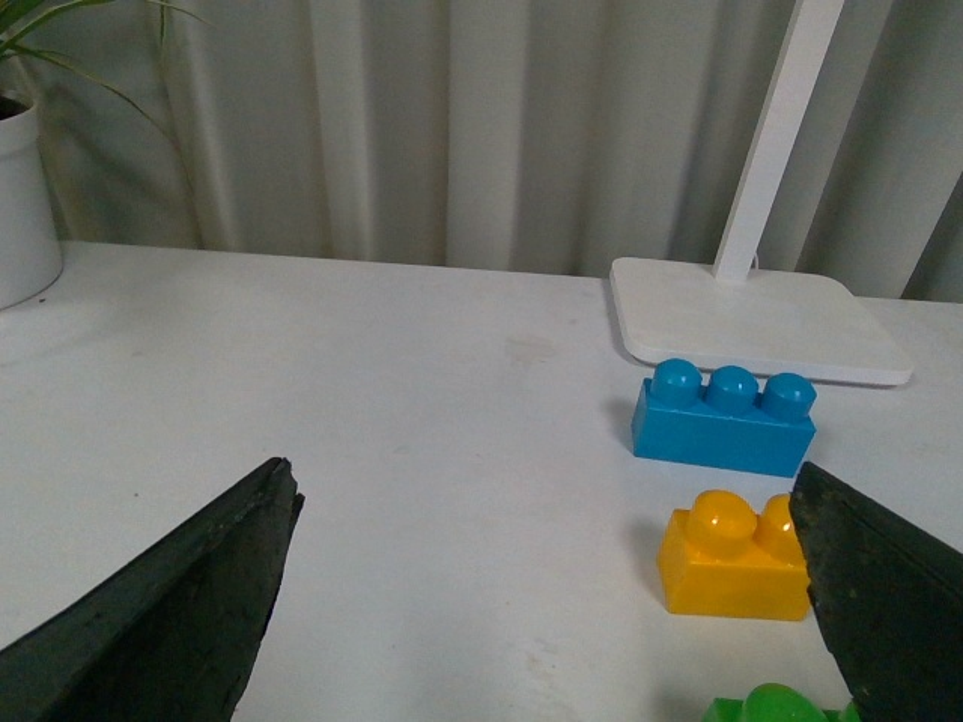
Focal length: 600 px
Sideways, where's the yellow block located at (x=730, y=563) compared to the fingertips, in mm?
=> Right: 96 mm
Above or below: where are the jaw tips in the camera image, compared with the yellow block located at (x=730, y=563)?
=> Above
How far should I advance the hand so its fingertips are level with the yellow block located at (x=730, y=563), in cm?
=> About 10.0 cm
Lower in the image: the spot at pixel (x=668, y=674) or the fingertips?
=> The spot at pixel (x=668, y=674)
